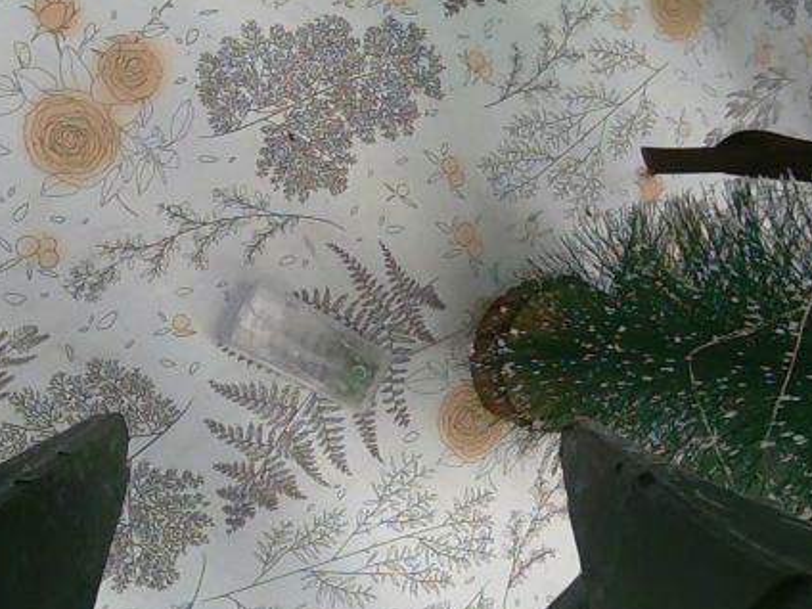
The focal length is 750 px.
Q1. How far is the tree near (757, 330) beyond where the jaws currently end, along the gripper axis?
1. 0.051 meters 2. 0.024 meters 3. 0.108 meters
A1. 1. 0.051 meters

Q2. Does the end effector need a leftward or rightward shift to align with the tree near (757, 330)?
1. left 2. right
A2. 2. right

